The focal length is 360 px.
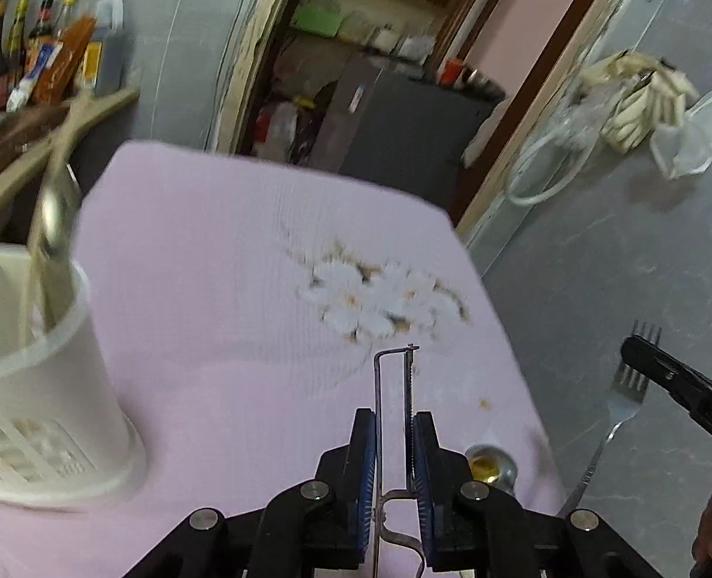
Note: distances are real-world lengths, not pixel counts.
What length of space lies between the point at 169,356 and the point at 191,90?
677 millimetres

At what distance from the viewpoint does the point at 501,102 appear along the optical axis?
1119 millimetres

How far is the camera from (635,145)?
0.589m

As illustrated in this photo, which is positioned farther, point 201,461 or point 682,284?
point 682,284

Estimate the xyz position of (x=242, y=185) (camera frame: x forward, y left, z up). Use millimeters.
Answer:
(413, 139, 128)

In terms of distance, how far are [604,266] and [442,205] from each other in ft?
2.598

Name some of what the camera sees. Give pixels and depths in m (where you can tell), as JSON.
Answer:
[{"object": "thin metal peeler", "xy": [393, 390]}, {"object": "steel fork", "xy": [630, 384], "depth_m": 0.183}, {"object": "pink tablecloth", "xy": [223, 330], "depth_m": 0.263}, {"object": "dark cabinet", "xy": [399, 126], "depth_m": 1.119}, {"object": "white utensil holder", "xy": [18, 384]}, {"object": "gold spoon", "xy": [483, 469], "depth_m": 0.230}]

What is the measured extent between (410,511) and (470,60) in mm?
1893

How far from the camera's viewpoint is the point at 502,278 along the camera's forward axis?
3.328 ft

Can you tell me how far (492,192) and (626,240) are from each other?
40.5 centimetres

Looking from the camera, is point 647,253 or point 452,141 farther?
point 452,141

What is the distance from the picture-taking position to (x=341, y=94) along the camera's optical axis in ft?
4.301

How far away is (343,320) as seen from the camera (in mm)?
316

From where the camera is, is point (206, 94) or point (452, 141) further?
point (452, 141)

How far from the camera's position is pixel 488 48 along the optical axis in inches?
52.47

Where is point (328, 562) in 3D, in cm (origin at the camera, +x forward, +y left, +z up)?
(5.9, 0.7, -5.6)

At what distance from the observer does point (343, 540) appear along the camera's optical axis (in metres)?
0.061

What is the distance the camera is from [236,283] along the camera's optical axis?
0.304 m
